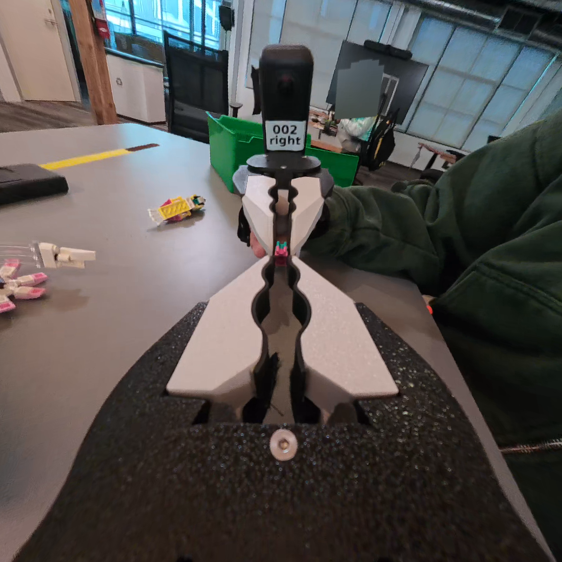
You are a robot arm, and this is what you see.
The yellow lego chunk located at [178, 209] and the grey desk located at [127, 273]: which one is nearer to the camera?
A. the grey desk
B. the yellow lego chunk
A. the grey desk
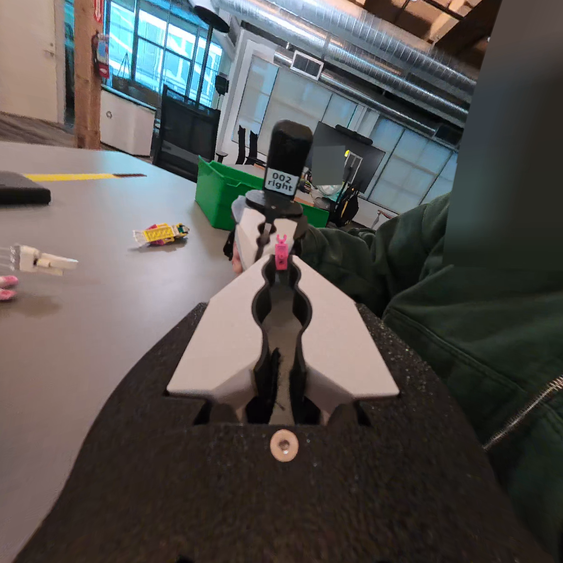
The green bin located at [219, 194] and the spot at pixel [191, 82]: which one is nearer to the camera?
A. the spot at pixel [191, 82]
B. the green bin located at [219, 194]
B. the green bin located at [219, 194]
